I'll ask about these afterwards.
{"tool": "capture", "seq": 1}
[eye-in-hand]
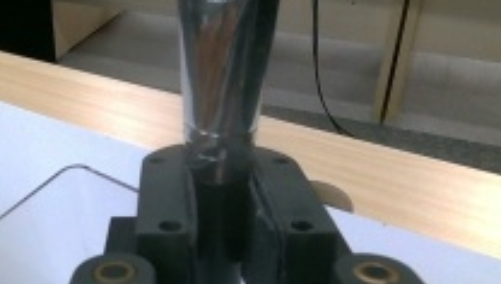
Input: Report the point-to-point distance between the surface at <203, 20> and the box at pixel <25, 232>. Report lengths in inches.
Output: 5.4
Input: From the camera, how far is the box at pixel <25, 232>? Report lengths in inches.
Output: 7.0
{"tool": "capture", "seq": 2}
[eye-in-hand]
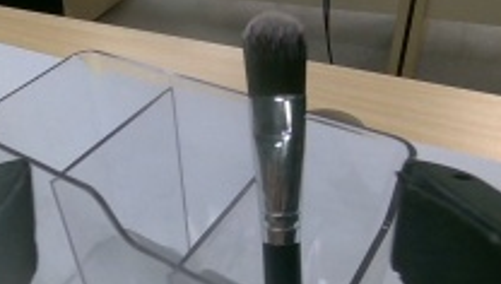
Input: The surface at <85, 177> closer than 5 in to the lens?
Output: no
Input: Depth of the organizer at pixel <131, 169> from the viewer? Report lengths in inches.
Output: 7.0
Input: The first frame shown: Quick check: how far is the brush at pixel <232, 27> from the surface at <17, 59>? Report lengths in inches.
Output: 20.0
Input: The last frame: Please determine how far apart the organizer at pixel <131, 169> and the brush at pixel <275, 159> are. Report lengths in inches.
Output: 2.1
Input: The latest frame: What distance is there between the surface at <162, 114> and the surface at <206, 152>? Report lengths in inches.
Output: 0.9
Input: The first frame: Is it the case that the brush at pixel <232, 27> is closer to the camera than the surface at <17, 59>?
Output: yes
